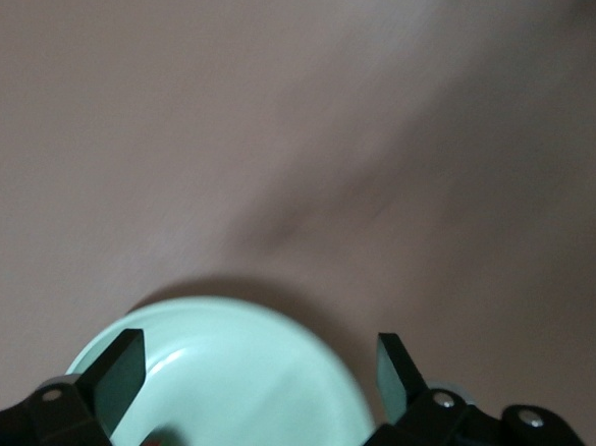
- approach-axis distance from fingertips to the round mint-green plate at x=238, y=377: 8 centimeters
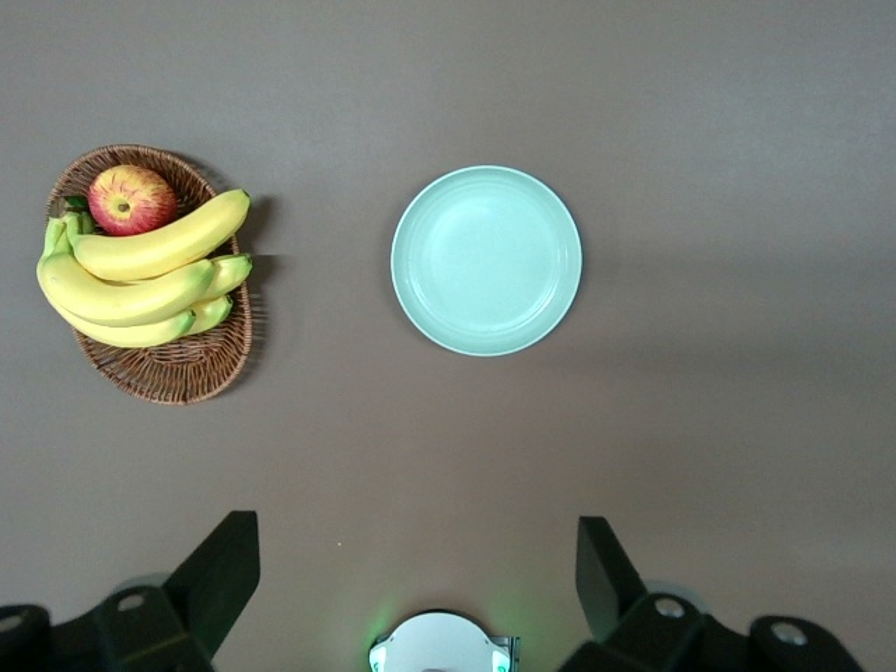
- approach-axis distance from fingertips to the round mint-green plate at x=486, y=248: 43 centimeters
